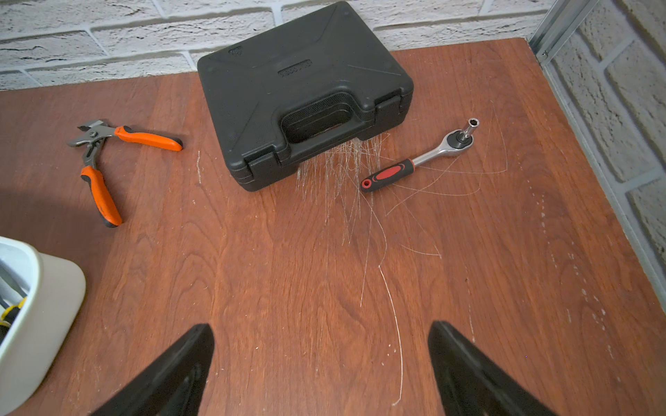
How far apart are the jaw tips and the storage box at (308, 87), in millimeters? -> 263 millimeters
